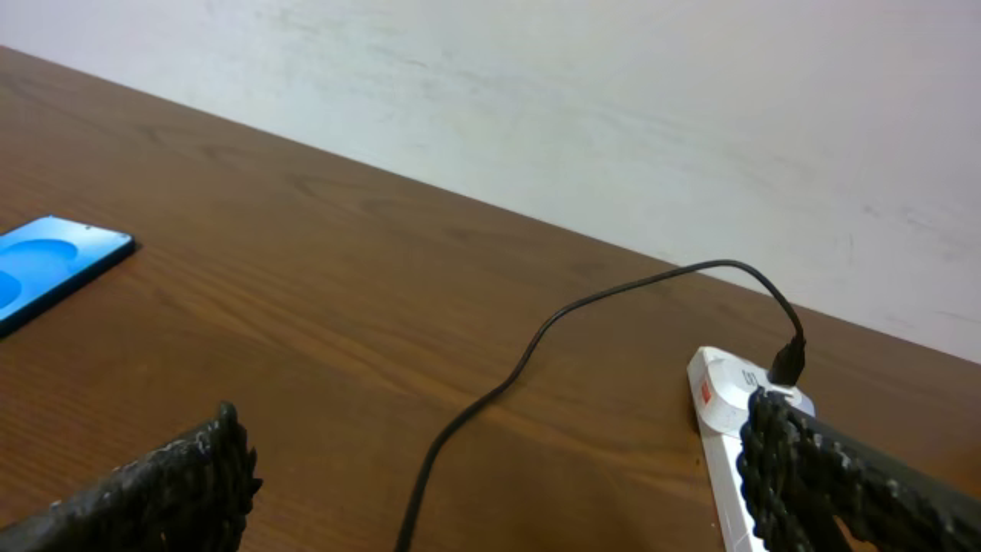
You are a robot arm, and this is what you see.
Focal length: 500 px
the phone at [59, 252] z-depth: 35.1cm
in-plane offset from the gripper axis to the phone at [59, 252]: left 30.6cm / down 6.1cm
